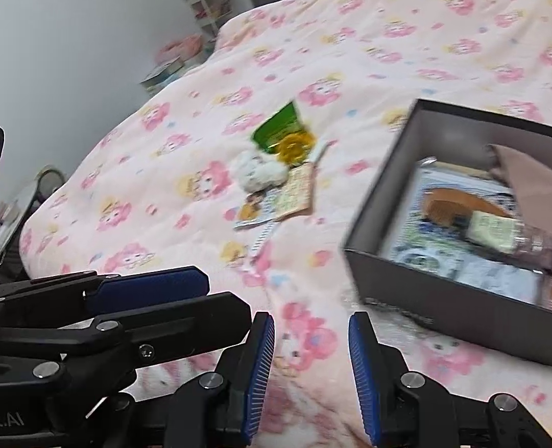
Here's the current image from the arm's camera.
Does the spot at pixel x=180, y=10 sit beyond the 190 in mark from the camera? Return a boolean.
False
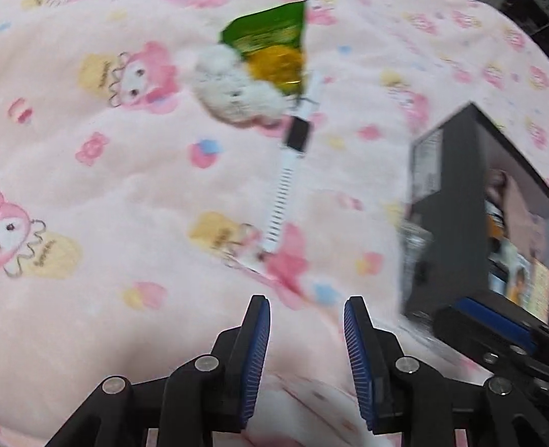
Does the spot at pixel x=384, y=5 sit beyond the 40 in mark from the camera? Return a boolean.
False
